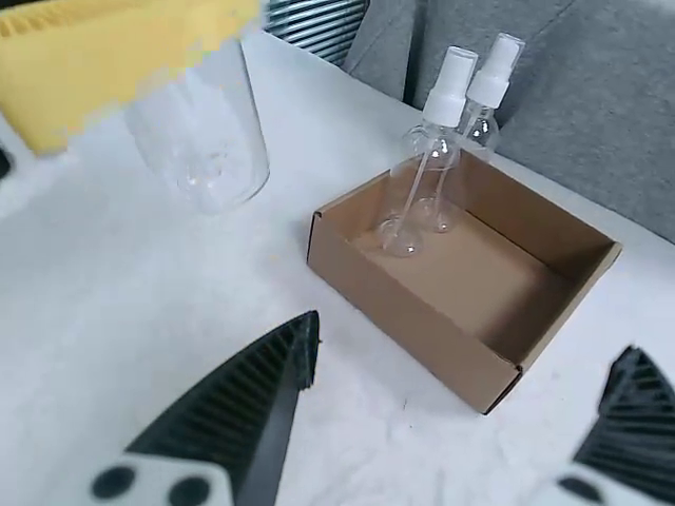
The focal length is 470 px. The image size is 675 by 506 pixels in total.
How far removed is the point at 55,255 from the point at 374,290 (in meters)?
0.20

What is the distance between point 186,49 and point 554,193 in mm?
425

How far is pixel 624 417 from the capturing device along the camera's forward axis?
0.09 meters

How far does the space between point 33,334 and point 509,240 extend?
0.34 meters

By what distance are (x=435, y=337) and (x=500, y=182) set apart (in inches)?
6.34

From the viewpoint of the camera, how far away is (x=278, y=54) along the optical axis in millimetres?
537

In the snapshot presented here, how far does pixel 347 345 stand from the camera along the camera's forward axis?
11.76 inches

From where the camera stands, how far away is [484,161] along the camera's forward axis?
0.36 meters

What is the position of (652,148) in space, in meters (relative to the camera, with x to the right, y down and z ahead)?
(0.252, -0.087, 0.394)

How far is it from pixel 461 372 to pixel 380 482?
0.247 feet

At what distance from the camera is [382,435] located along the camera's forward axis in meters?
0.27

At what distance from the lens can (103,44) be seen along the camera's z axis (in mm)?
94

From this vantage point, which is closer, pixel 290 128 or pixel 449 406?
pixel 449 406

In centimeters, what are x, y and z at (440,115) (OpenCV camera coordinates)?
(5.5, -8.2, 28.4)

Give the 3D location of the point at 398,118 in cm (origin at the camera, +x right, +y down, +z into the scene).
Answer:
(5.3, -14.2, 50.1)

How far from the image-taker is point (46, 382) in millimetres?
245

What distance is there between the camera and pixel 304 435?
25.6 centimetres

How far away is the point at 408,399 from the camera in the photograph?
0.929 ft

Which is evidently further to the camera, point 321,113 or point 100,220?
point 321,113

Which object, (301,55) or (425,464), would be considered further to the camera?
(301,55)

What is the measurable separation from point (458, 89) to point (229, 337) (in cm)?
19.9
